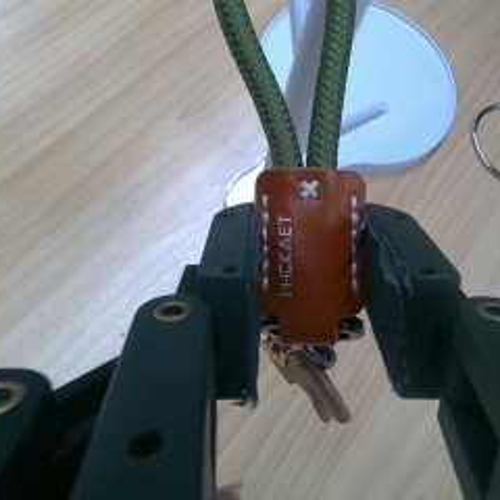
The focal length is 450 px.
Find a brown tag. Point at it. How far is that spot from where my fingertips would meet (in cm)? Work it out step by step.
Where the fingertips would meet: at (321, 258), depth ~ 11.2 cm
Brown tag: at (309, 198), depth ~ 10.0 cm
Ahead = object depth - fingertip depth = 10.0 - 11.2 = -1.2 cm
Right of the fingertips ~ -0.4 cm
Down from the fingertips ~ -1.3 cm
Total distance = sqrt(ahead**2 + right**2 + down**2) = sqrt((-1.2)**2 + (-0.4)**2 + (-1.3)**2) = 1.8 cm
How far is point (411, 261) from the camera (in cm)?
8.3
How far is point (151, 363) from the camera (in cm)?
6.4
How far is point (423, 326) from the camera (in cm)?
8.0
